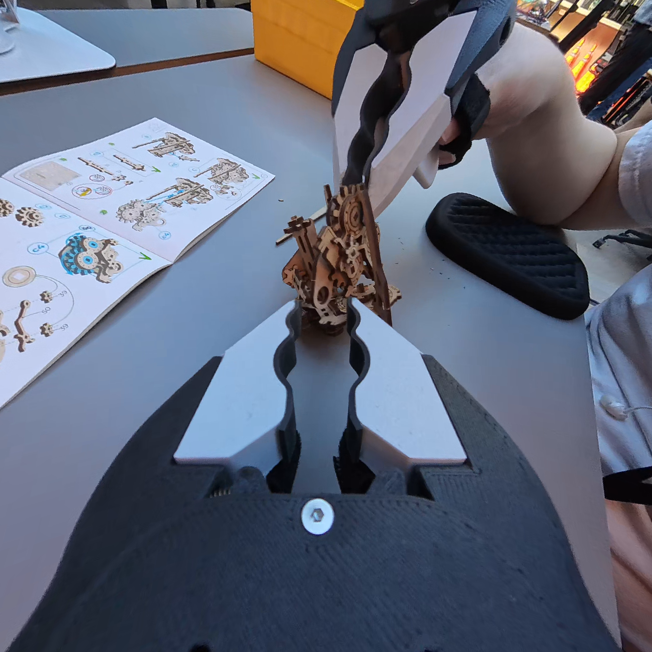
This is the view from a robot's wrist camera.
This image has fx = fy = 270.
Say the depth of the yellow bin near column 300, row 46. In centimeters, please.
40.1 cm
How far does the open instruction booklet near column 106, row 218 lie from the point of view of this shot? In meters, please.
0.201 m
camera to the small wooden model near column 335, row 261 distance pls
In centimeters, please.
13.8 cm
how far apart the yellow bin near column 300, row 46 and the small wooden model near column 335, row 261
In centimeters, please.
46.2 cm
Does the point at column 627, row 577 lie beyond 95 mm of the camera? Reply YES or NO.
YES
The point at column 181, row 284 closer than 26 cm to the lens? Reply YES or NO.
YES
